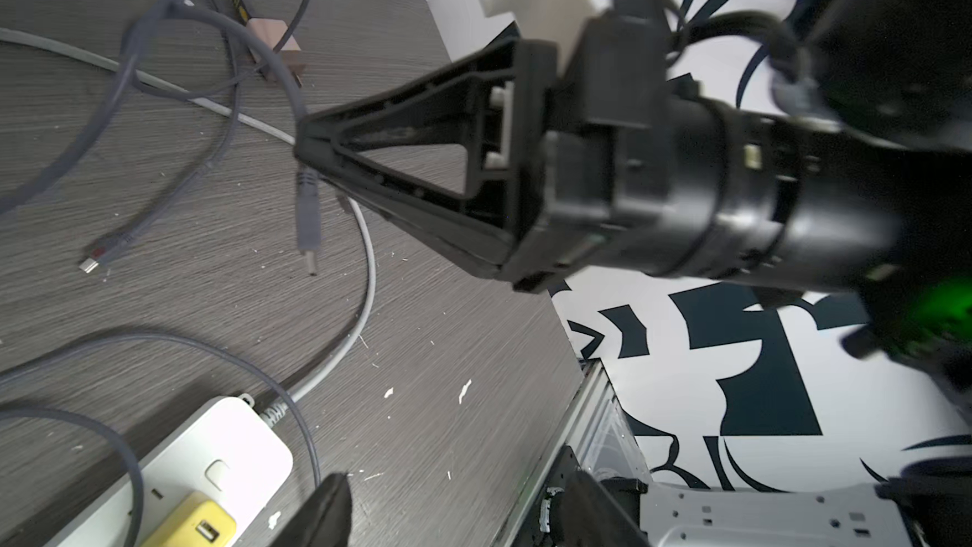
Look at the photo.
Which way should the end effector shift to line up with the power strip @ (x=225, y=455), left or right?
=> left
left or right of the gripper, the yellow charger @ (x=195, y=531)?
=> left
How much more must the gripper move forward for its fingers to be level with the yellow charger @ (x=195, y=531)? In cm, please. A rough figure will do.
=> 5
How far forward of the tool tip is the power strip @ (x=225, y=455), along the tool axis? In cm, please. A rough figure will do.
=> 11
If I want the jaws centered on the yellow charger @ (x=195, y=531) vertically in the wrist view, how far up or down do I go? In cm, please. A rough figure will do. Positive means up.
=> -10
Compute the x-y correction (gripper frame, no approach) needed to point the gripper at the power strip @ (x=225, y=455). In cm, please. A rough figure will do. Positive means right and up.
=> -15, -12
